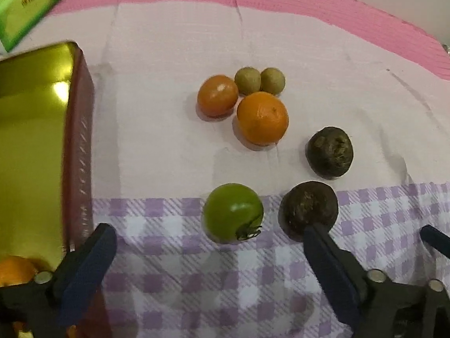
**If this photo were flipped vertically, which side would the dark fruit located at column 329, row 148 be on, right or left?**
Right

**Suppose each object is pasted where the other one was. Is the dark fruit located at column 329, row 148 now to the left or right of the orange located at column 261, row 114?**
Left

